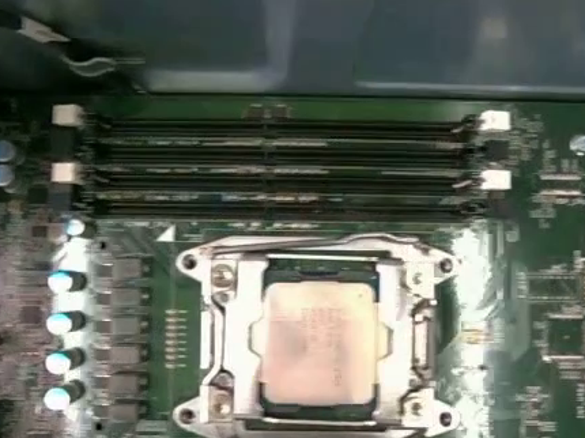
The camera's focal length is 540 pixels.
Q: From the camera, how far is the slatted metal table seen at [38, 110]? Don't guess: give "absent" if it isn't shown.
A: absent
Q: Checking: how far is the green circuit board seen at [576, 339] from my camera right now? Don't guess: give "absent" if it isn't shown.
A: The scene depth at the green circuit board seen at [576, 339] is 200 mm.
